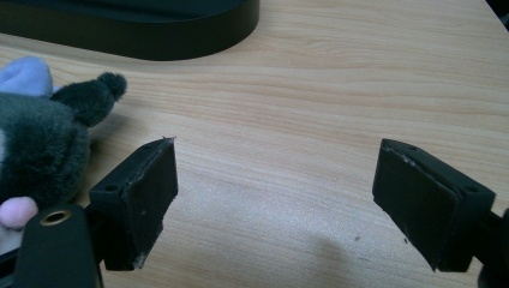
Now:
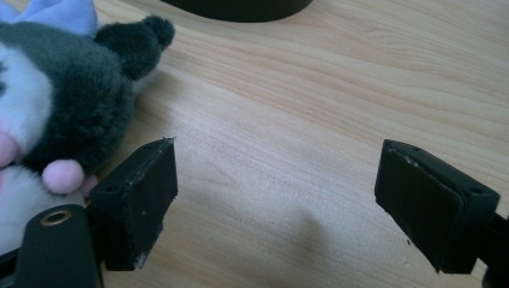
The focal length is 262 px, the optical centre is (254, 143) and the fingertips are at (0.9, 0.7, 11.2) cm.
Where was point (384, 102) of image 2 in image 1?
[326, 99]
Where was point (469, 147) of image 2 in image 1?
[415, 123]
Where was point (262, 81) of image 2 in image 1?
[208, 101]
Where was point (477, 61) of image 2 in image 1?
[415, 50]
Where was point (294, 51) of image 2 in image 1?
[238, 72]
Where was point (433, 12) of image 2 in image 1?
[369, 18]
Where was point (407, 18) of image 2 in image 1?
[344, 27]
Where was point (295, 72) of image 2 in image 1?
[239, 89]
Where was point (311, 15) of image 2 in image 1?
[253, 41]
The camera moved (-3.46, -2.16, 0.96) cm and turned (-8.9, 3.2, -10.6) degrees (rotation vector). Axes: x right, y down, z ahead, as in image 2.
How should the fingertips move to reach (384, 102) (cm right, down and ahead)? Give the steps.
Match in image 1: (326, 99)
Lens distortion: small
Without the rotation = (326, 99) rotated by (8.9, -3.2, 10.6) degrees = (324, 70)
Shift in x = 324 − 384 = -60 px
Pixels from centre = 324 − 254 = 70 px
Depth = (focal length × move right − pixels from centre × move ahead) ÷ shift = (262 × (-3.46) − 70 × 0.96) ÷ (-60) = (-906.52 − 67.2) ÷ (-60) = -973.72 ÷ (-60) = 16.2 cm
Right of the camera = (x − centre x) × depth ÷ focal length = (384 − 254) × 16.2 ÷ 262 = 8.0 cm
Down from the camera = (y − centre y) × depth ÷ focal length = (102 − 143) × 16.2 ÷ 262 = -2.5 cm
From the fingertips = (right, down, depth) − fingertips = (8.0, -2.5, 16.2) − (0.9, 0.7, 11.2) = (7.1, -3.2, 5.0) cm
If I closed now, would that point be between the fingertips? no
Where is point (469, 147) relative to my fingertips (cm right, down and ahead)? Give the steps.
Match in image 1: (415, 123)
Lens distortion: small
Without the rotation = (415, 123) rotated by (8.9, -3.2, 10.6) degrees = (402, 111)
Shift in x = 402 − 469 = -67 px
Pixels from centre = 402 − 254 = 148 px
Depth = (focal length × move right − pixels from centre × move ahead) ÷ shift = (262 × (-3.46) − 148 × 0.96) ÷ (-67) = (-906.52 − 142.08) ÷ (-67) = -1048.6 ÷ (-67) = 15.7 cm
Right of the camera ≈ 13.1 cm
Down from the camera ≈ 0.2 cm
From the fingertips = (right, down, depth) − fingertips = (13.1, 0.2, 15.7) − (0.9, 0.7, 11.2) = (12.2, -0.5, 4.5) cm
If I closed now, would that point be between the fingertips? no
